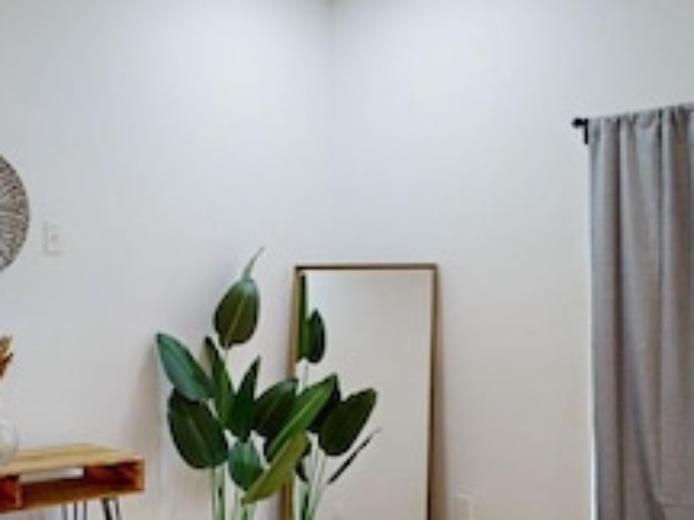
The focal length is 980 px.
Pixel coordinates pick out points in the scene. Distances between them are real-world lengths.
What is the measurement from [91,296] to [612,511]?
2137 millimetres

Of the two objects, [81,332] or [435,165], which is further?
[435,165]

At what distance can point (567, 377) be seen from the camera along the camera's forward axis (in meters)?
4.24

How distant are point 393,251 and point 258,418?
112cm

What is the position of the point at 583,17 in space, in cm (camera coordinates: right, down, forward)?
(88, -94, 426)

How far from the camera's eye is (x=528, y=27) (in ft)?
14.4

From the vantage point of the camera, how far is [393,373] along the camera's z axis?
459 centimetres

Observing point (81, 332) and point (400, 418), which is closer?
point (81, 332)

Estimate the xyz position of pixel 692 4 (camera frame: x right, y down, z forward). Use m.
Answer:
(1.19, -0.91, 4.01)

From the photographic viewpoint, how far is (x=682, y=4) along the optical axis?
4.03 m

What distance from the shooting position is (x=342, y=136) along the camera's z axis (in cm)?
492

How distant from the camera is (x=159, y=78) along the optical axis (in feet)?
13.6

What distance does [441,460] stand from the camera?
15.0 feet

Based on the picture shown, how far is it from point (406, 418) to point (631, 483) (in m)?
0.98

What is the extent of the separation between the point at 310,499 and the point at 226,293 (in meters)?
1.07

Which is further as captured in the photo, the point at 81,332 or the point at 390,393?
the point at 390,393

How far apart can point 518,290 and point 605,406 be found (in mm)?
608

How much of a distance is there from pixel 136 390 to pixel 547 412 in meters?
1.68

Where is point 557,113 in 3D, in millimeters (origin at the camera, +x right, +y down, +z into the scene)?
(798, -579, 4313)

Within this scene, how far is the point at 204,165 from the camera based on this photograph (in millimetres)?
4322

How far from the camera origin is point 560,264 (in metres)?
4.28
